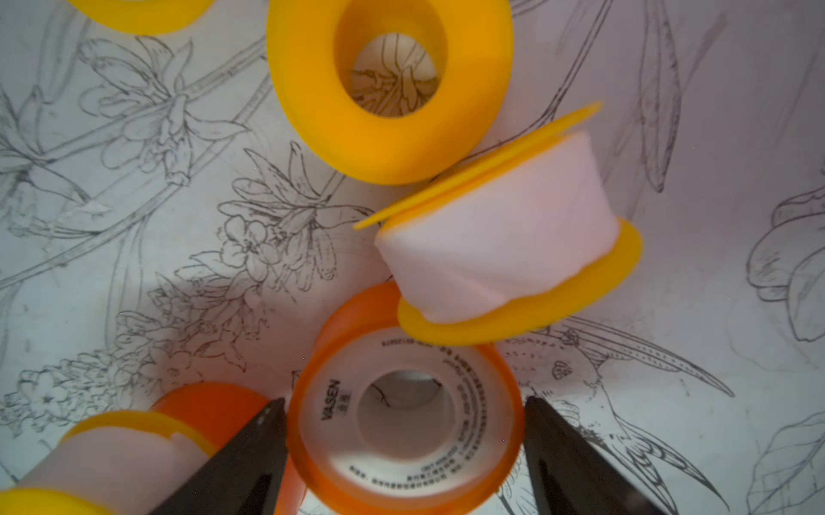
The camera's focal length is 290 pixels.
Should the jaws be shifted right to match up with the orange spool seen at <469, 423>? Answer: Yes.
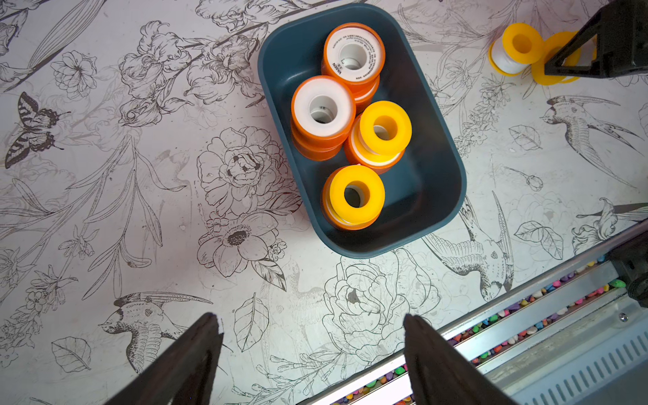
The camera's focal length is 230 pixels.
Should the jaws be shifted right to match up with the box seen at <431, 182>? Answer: Yes.
